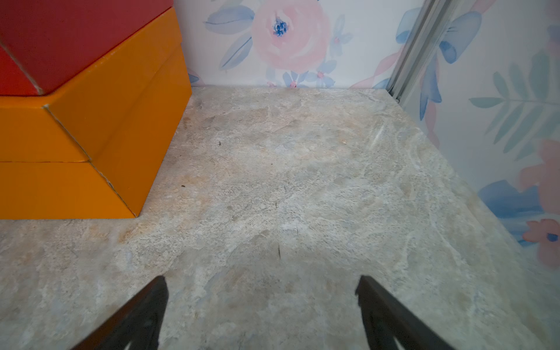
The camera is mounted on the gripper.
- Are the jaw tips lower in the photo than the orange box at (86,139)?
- Yes.
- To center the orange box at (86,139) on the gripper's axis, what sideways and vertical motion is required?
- Left: 5.0 inches, then up: 1.9 inches.
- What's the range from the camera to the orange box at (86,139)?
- ~5.4 inches.
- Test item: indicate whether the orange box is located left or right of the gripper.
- Left.
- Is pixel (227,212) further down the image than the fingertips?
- No.
